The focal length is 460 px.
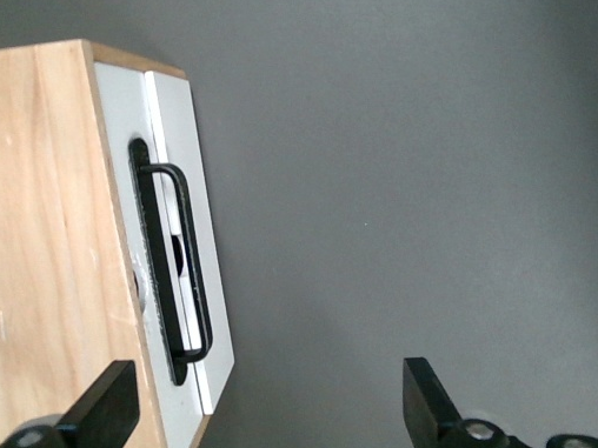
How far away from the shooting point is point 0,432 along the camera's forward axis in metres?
0.346

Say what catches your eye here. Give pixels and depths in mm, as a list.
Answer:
- handle (194, 265): 368 mm

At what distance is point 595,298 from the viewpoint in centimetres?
50.7

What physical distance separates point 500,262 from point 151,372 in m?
0.380

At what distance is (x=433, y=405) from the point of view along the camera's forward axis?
120 mm

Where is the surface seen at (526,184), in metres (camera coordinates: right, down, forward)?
(0.244, -0.043, 0.485)

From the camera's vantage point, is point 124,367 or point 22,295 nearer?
point 124,367

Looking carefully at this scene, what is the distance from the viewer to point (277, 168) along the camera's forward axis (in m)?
0.501

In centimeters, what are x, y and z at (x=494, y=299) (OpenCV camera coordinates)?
(22.2, 8.5, 51.6)

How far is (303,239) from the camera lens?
517 millimetres

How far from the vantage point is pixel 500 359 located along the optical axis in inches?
20.91

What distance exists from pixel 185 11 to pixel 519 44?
1.132 feet

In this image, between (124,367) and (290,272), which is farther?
(290,272)

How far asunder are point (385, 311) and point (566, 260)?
20.7 cm

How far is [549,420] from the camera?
1.783ft

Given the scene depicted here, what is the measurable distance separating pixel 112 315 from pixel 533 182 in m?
0.430

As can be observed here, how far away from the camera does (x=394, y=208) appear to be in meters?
0.502

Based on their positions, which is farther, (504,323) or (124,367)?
(504,323)
